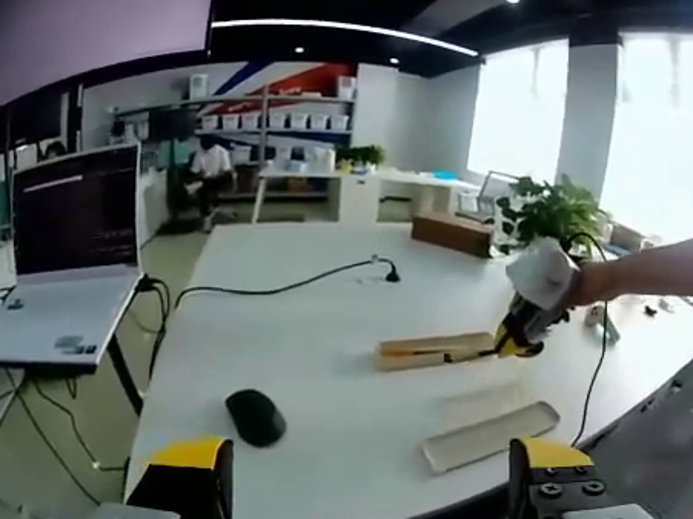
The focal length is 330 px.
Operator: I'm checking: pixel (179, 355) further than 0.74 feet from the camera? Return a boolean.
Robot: True
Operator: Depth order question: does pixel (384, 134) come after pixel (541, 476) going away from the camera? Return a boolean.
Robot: True
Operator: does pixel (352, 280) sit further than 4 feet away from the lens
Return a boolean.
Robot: False
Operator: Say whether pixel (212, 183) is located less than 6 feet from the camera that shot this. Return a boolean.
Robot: False
